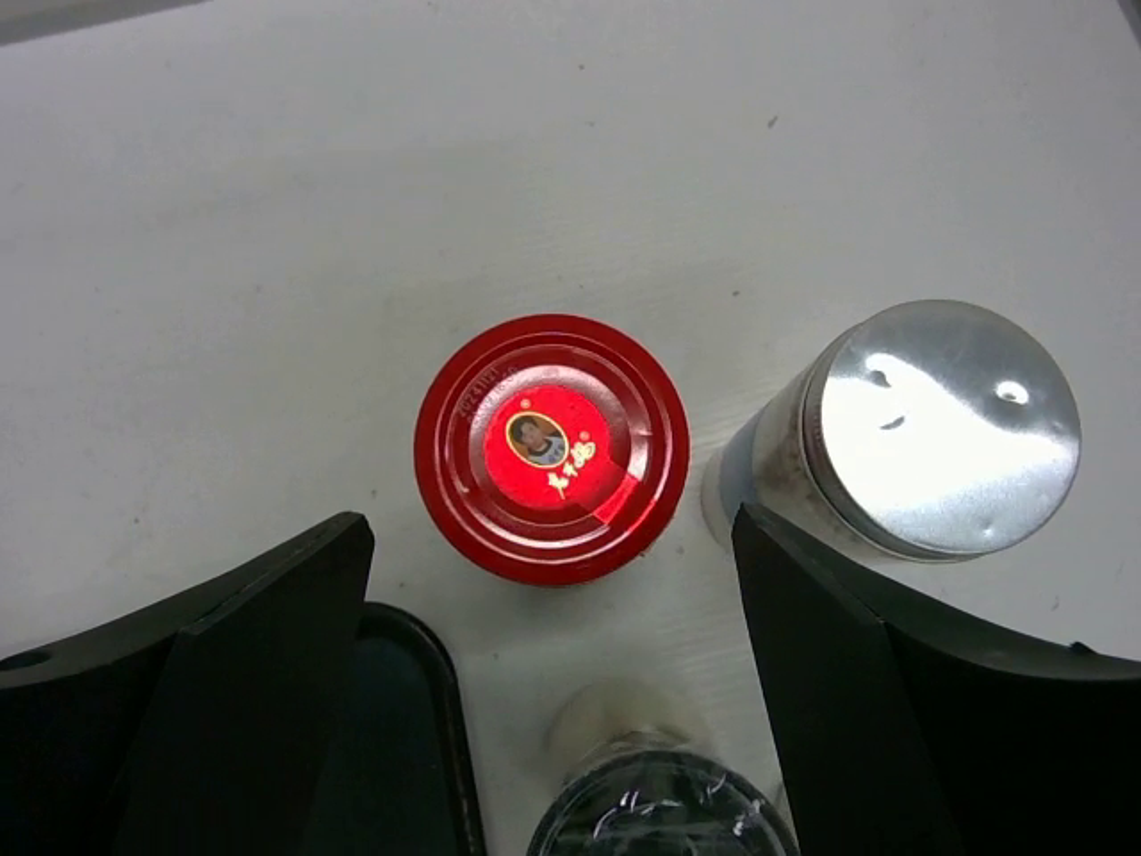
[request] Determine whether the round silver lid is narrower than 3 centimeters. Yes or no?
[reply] No.
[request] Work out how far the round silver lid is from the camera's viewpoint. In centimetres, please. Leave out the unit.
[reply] 15.0
